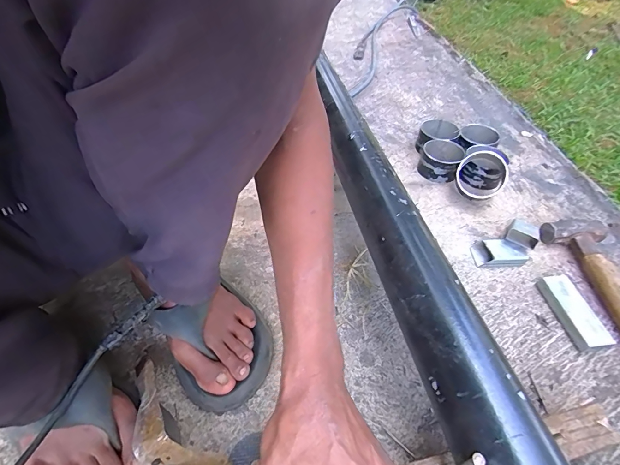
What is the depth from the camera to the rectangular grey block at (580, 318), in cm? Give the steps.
Edges: (547, 276), (599, 349)
Actual size across the line of sight ≈ 11.4 cm
Size in pixels = √((599 − 547)² + (349 − 276)²) = 90 px
Focal length ≈ 340 px
Distance = focal length × actual size ÷ size in pixels = 340 × 11.4 ÷ 90 = 43.1 cm
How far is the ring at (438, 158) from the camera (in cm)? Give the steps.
Edges: (420, 155), (465, 155)
Actual size across the line of sight ≈ 8.3 cm
Size in pixels = 465 − 420 = 45 px
Distance = focal length × actual size ÷ size in pixels = 340 × 8.3 ÷ 45 = 62.7 cm
